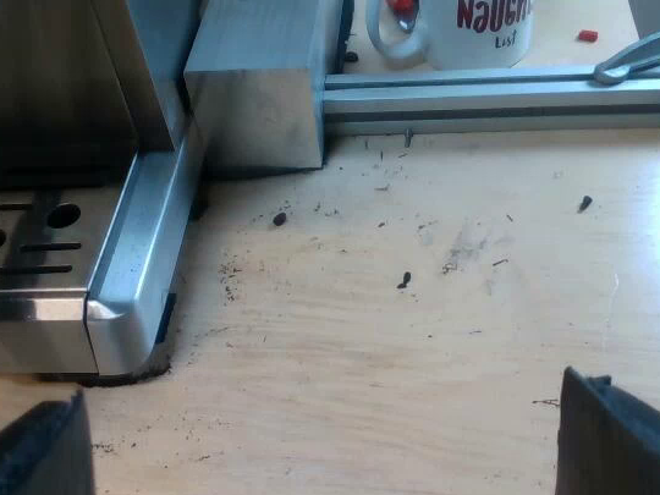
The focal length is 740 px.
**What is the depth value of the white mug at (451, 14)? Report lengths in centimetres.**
53.1 cm

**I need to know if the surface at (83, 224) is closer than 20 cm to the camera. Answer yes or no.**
no

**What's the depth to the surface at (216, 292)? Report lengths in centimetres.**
44.1 cm

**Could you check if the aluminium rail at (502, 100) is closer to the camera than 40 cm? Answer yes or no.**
no

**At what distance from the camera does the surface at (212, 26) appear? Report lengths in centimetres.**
49.0 cm

